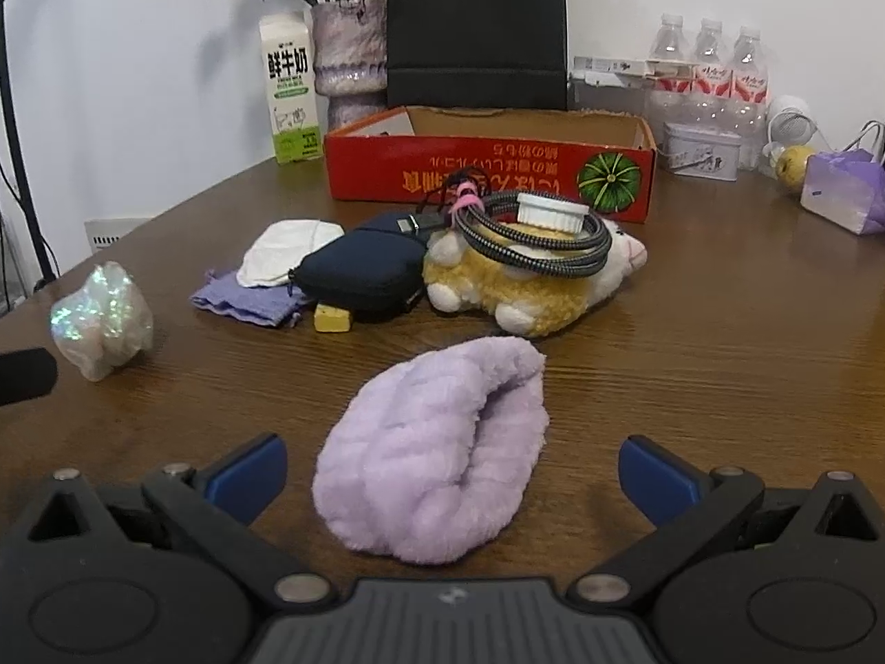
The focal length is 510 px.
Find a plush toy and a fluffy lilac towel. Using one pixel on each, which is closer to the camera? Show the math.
Plush toy: at (528, 303), depth ≈ 26.5 cm
Fluffy lilac towel: at (424, 468), depth ≈ 14.5 cm
Comparison: 14.5 < 26.5
Answer: fluffy lilac towel
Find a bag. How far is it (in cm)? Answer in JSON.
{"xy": [478, 12], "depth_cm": 60.3}
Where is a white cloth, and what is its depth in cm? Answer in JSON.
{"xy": [287, 241], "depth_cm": 38.7}
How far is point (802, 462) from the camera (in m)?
0.19
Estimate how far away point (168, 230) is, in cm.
49.5
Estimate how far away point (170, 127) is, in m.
0.93
